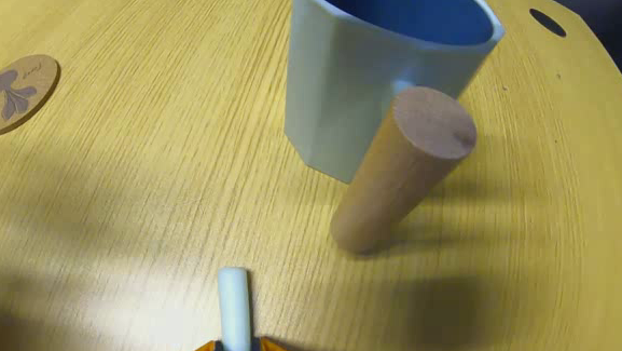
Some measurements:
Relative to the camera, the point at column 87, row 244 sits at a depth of 5.4 inches.
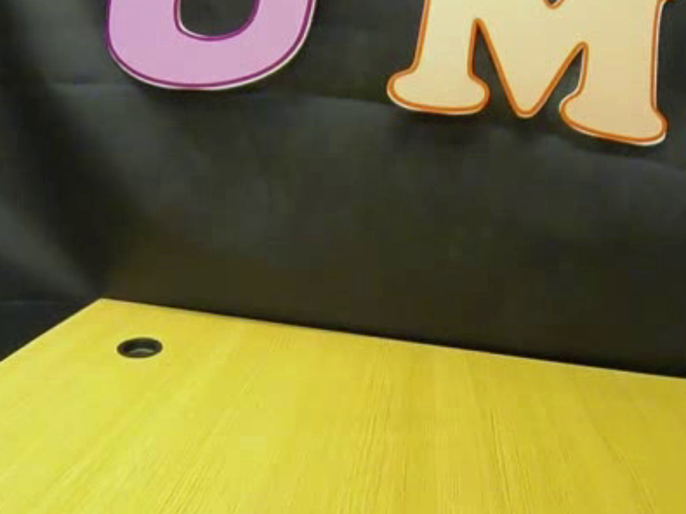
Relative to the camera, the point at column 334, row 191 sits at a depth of 26.4 inches.
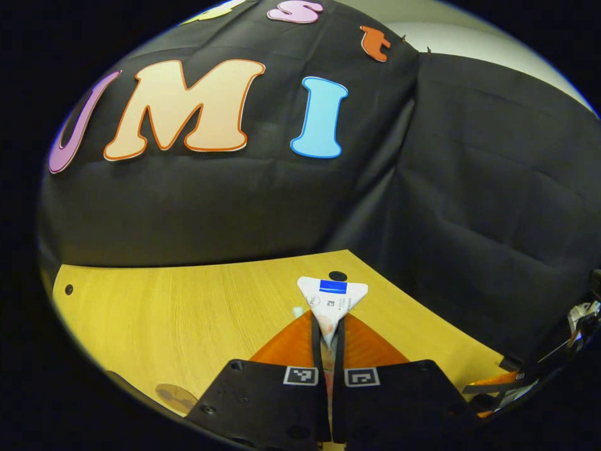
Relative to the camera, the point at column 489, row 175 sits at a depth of 17.4 inches.
